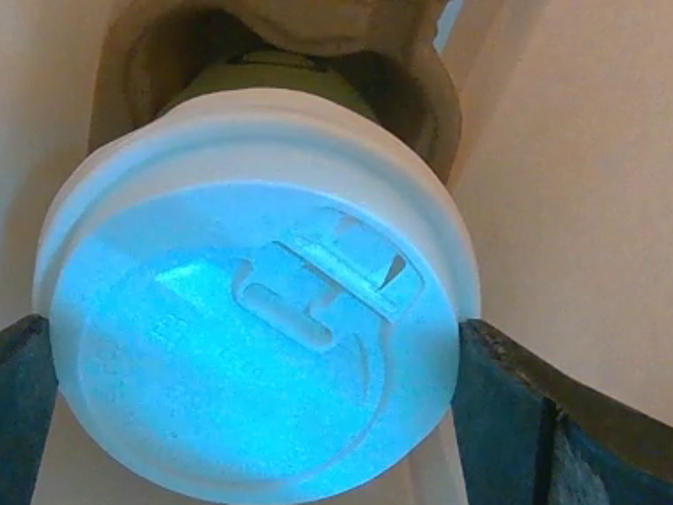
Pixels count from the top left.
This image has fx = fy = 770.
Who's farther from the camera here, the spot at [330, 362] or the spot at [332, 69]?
the spot at [332, 69]
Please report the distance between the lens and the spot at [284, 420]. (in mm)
147 mm
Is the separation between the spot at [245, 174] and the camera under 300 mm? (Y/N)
Y
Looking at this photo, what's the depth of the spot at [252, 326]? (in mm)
139 mm
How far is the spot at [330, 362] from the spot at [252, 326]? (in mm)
16 mm
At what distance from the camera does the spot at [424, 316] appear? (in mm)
140 mm
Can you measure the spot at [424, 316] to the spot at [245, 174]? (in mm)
41 mm
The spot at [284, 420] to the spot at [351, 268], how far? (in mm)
34 mm
